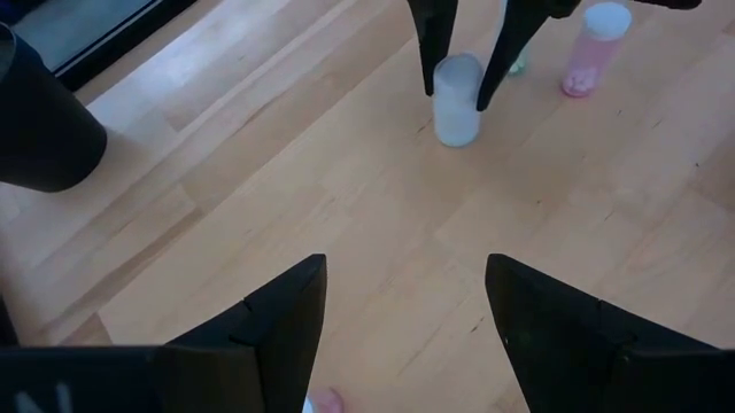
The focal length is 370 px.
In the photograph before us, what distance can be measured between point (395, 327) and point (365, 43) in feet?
0.835

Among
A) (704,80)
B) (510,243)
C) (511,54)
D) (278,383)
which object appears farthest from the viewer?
(704,80)

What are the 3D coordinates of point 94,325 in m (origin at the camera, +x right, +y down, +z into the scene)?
(-0.207, 0.087, 0.276)

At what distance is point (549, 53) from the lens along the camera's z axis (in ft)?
0.993

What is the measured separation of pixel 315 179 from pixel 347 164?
0.028 meters

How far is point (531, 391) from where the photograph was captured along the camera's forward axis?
0.080 metres

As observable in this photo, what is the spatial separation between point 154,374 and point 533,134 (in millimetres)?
287

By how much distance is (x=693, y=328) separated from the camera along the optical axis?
208 millimetres

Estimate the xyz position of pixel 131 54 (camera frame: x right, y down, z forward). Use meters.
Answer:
(-0.261, -0.170, 0.401)

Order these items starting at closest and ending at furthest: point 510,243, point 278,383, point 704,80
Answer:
point 278,383
point 510,243
point 704,80

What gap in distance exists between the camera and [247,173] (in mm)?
307

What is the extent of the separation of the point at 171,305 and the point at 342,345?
133mm

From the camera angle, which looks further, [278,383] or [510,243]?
[510,243]

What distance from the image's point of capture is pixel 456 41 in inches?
12.82

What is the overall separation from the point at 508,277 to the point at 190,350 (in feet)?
0.230

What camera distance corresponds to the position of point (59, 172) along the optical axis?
0.320 meters

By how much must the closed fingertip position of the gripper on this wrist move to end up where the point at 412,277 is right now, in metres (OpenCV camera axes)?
(0.018, 0.026, 0.139)

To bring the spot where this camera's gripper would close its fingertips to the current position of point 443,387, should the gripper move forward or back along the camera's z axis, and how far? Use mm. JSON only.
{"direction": "forward", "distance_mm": 109}

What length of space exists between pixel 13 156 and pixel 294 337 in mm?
341

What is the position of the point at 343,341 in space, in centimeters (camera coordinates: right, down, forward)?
(-1.7, 8.5, 24.0)

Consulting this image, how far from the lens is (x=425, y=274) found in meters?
0.248

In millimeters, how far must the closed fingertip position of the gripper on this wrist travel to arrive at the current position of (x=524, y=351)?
39

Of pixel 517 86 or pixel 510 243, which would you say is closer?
pixel 510 243

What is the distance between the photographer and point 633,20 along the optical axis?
0.301 metres

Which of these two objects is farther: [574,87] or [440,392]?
[574,87]

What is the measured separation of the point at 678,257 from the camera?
22.4cm

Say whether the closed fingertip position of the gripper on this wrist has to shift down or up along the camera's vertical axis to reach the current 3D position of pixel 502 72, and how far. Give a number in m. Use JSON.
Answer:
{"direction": "up", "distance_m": 0.100}
